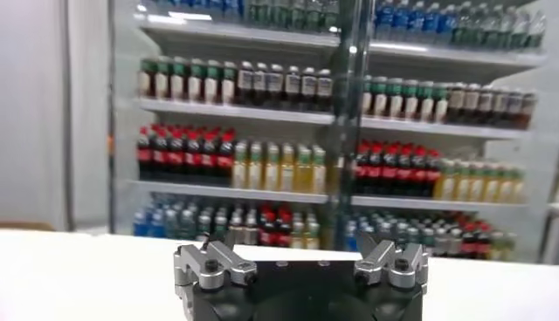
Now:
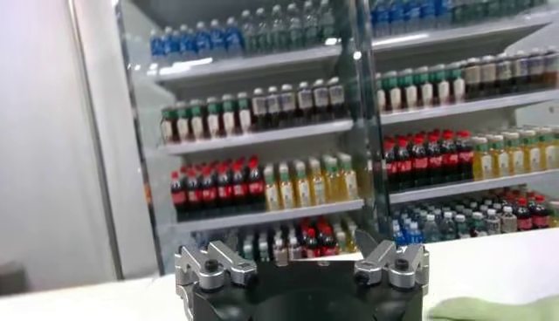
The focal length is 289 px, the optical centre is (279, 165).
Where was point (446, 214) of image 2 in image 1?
[401, 225]
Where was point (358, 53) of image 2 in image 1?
[354, 50]
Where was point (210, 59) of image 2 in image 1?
[208, 17]
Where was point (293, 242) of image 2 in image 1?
[250, 222]
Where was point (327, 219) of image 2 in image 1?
[289, 206]
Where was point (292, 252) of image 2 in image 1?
[248, 231]
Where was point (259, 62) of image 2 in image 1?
[255, 35]
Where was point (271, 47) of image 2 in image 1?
[269, 22]
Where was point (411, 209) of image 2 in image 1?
[369, 214]
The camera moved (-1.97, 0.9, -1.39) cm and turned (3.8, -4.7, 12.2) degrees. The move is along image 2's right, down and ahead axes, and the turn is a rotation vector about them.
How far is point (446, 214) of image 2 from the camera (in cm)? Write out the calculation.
Match in image 1: (401, 225)
Lens distortion: small
Without the rotation = (401, 225) rotated by (-3.8, 4.7, -12.2) degrees = (445, 217)
Disparity in y = 217 - 214 = 3 px, too small to triangulate
Estimated depth ≈ 129.5 cm
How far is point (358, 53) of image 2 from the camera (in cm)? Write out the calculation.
Match in image 1: (354, 50)
Lens distortion: small
Without the rotation = (354, 50) rotated by (-3.8, 4.7, -12.2) degrees = (353, 54)
Disparity in x = 353 - 358 = -5 px, too small to triangulate
Estimated depth ≈ 118.4 cm
